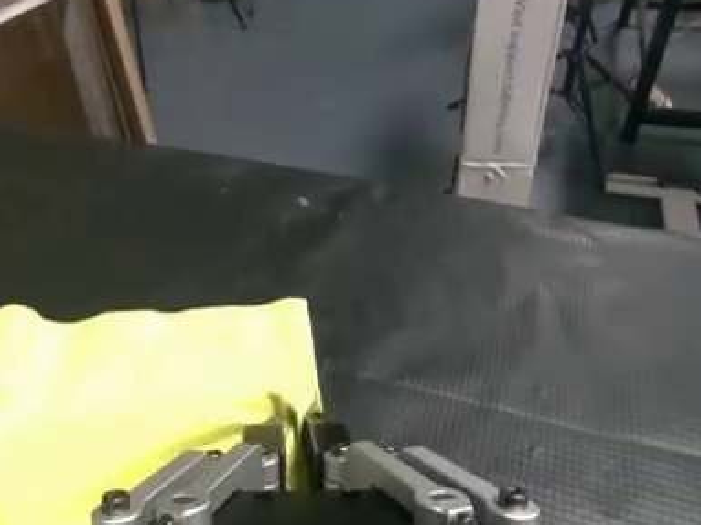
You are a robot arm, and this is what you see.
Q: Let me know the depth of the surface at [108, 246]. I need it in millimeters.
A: I'd estimate 312 mm.
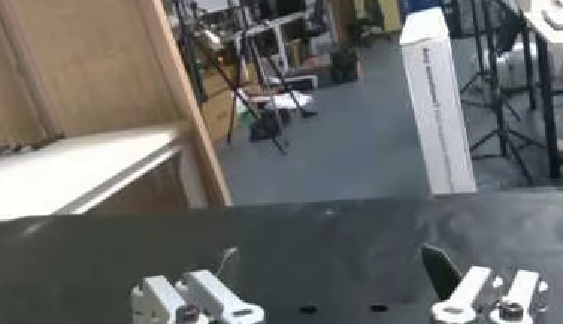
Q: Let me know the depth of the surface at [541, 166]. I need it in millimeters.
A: I'd estimate 2185 mm.
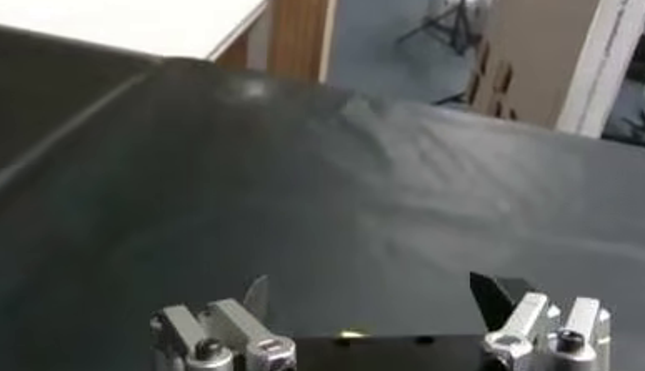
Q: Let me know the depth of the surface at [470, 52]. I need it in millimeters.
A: I'd estimate 3413 mm.
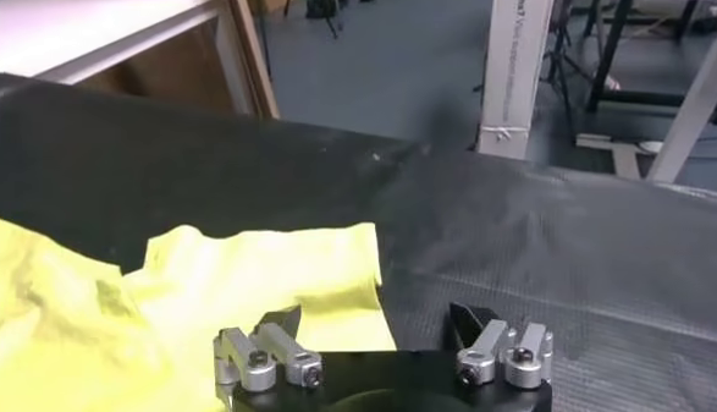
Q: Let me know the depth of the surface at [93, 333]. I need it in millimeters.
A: I'd estimate 234 mm.
